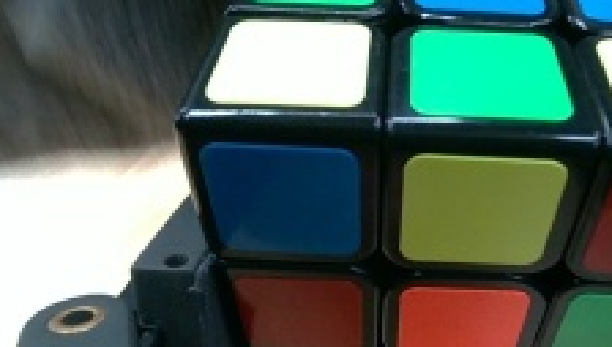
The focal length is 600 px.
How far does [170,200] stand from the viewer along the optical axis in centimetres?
27.3

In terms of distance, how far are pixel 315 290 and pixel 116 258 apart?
0.18 m

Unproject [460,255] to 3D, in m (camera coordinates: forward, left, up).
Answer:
(0.072, -0.019, -0.010)

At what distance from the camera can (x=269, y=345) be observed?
0.09 meters

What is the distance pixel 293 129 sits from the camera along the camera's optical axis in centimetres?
6.3

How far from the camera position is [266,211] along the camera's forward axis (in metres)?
0.07

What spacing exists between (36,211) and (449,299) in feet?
0.78

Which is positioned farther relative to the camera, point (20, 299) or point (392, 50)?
point (20, 299)

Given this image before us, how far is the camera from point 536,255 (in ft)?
0.23

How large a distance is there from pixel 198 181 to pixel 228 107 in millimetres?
11

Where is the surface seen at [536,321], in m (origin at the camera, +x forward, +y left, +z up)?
(0.078, -0.032, -0.020)

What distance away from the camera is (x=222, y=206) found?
0.07 metres

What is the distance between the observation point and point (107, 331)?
70 mm

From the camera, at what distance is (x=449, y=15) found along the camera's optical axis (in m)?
0.07

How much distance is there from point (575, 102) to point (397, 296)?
0.03 meters

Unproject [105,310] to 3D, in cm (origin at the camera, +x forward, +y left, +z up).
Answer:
(7.4, 2.4, -1.7)

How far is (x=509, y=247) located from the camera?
2.76 inches

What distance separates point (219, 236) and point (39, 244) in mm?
208

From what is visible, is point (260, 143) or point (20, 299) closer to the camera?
point (260, 143)

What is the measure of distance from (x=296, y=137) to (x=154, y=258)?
27mm
